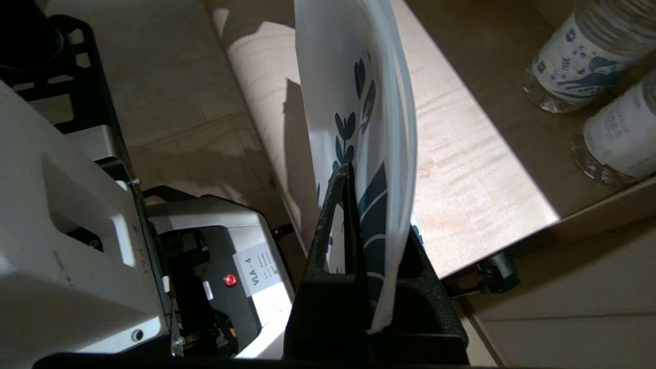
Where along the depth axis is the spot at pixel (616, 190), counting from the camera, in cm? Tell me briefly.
I'd estimate 30.1 cm.
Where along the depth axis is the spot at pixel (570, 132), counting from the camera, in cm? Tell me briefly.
I'd estimate 32.8 cm.
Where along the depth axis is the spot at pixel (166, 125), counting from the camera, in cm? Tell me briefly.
I'd estimate 117.7 cm.
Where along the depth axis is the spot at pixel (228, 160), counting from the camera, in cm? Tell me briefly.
I'd estimate 113.3 cm.
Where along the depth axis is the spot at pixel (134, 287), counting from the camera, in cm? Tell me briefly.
I'd estimate 31.8 cm.
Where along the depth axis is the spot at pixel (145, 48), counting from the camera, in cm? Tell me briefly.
I'd estimate 131.4 cm.
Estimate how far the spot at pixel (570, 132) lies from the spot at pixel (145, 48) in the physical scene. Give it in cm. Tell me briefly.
Just about 148.1 cm.
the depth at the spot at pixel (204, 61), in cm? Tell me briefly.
I'd say 129.9 cm.
